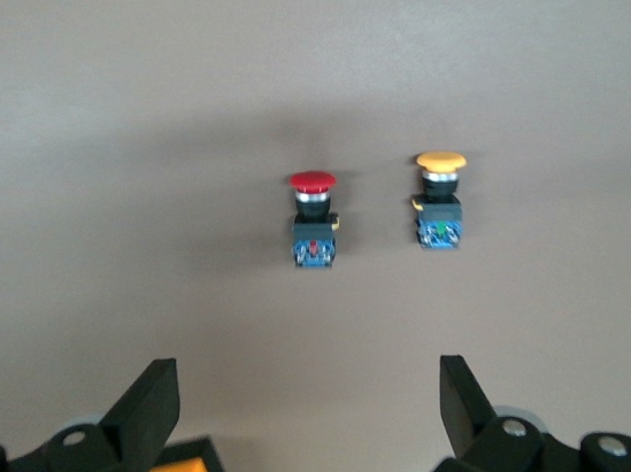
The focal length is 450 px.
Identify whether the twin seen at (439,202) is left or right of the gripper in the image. Right.
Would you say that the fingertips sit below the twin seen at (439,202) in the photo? Yes.
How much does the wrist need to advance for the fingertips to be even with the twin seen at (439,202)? ~208 mm.
